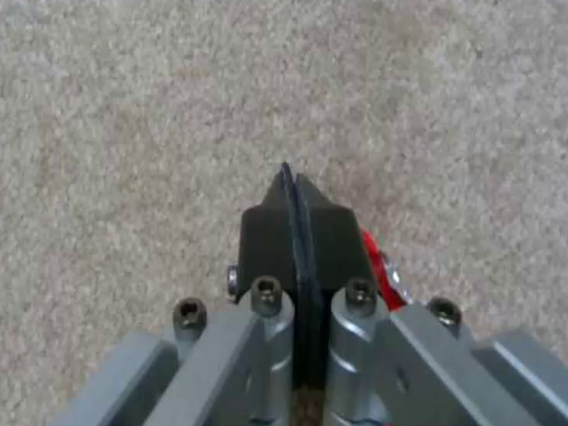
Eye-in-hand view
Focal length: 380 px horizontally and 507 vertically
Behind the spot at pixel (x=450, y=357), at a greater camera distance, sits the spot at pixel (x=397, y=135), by 7.4 cm.
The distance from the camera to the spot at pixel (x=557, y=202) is 14.1 cm.
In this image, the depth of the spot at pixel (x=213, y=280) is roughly 12.8 cm.
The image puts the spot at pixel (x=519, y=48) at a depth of 15.6 cm.
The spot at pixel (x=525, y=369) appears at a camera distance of 7.1 cm.
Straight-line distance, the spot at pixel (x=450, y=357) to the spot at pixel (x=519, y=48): 12.9 cm.
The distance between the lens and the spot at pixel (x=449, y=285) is 13.2 cm.
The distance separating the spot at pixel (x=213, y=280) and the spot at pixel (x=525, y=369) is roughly 9.0 cm.
